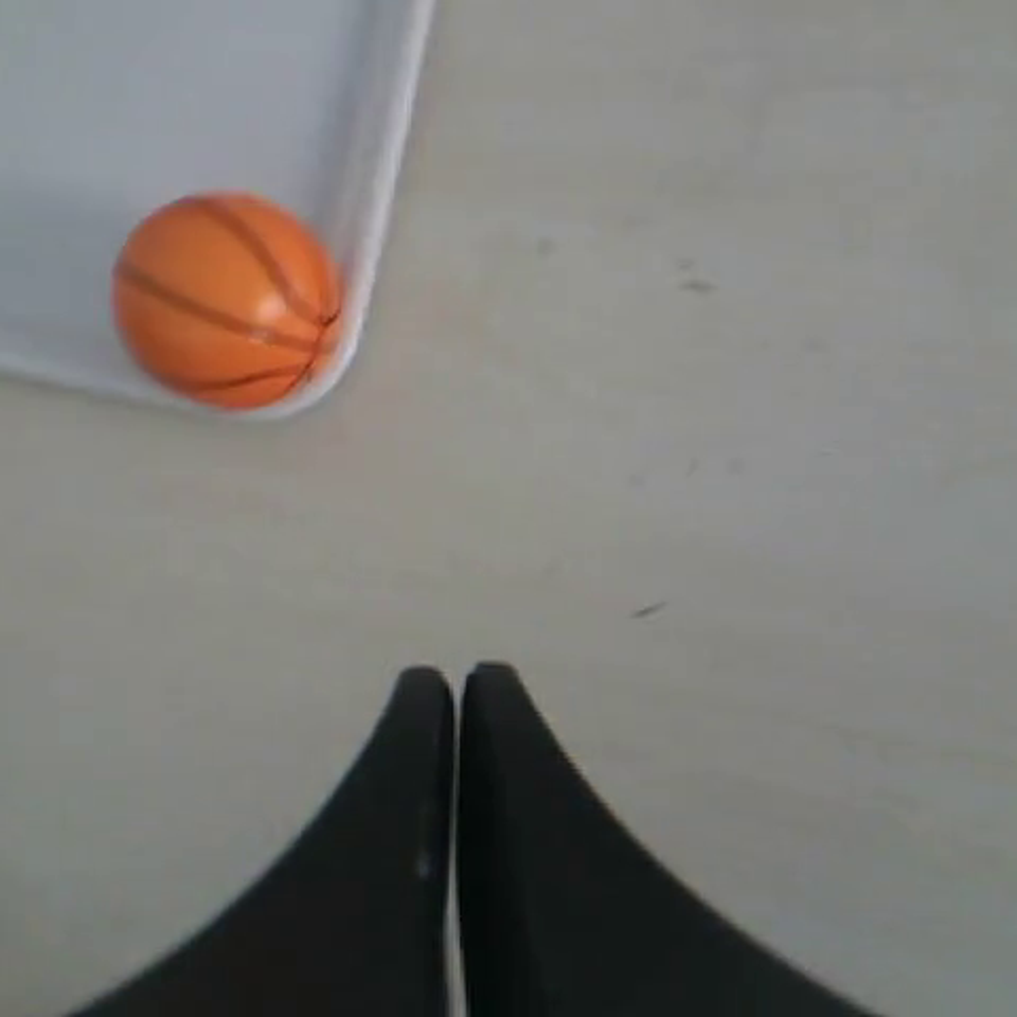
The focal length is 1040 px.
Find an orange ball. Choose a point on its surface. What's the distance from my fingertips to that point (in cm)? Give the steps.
Where the fingertips would meet: at (458, 743), depth ≈ 12.0 cm
Orange ball: at (227, 287), depth ≈ 26.3 cm
Forward = object depth - fingertip depth = 26.3 - 12.0 = 14.3 cm
Right of the fingertips ≈ -5.9 cm
Down from the fingertips ≈ -7.7 cm
Straight-line distance = √(forward² + right² + down²) = √(14.3² + (-5.9)² + (-7.7)²) = 17.3 cm
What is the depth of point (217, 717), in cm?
30.3
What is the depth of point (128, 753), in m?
0.308
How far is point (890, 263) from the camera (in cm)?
28.2
